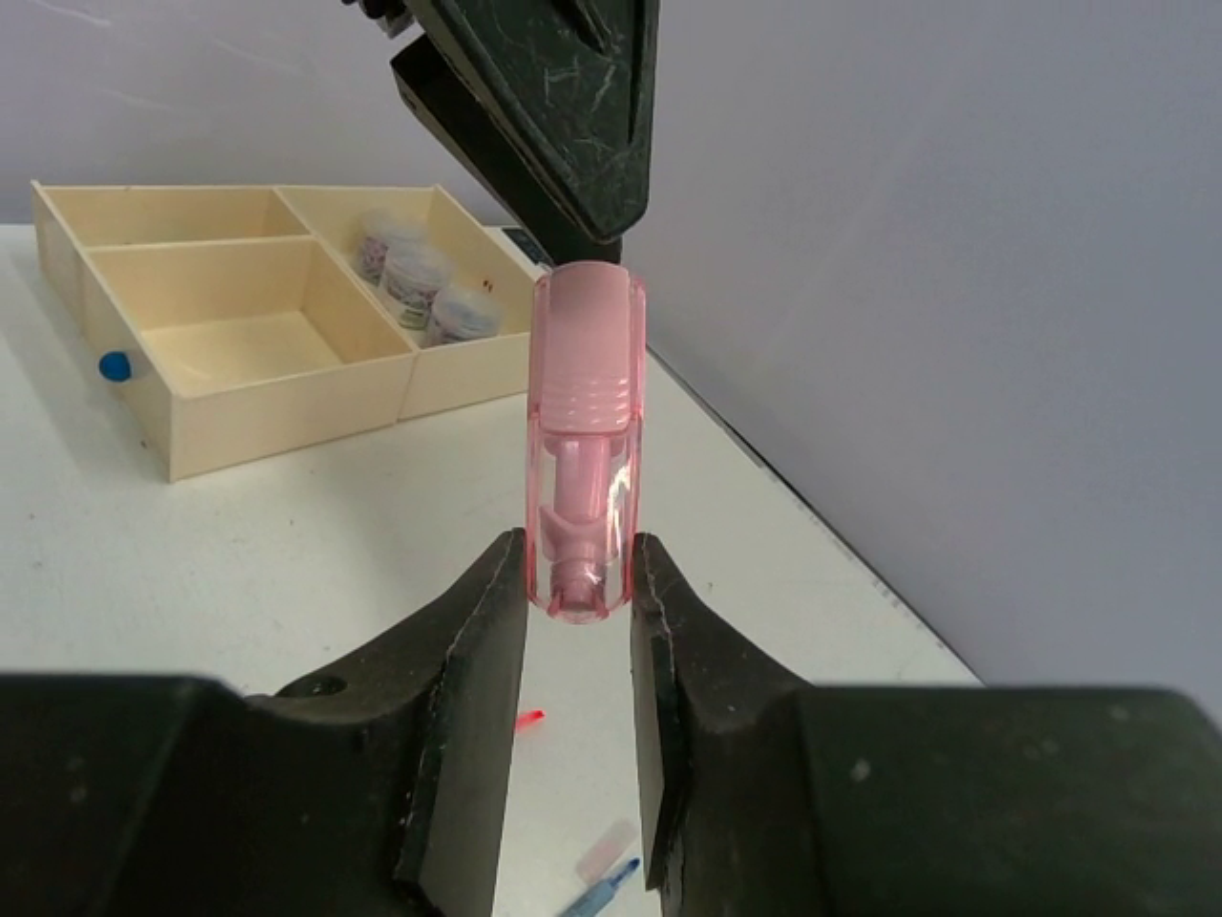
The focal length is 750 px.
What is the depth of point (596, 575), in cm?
14.0
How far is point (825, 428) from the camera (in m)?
0.730
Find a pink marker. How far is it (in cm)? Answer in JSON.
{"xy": [587, 333], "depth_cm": 14.2}
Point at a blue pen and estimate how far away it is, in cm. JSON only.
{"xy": [600, 887], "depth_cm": 38.8}
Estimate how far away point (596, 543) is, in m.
0.140
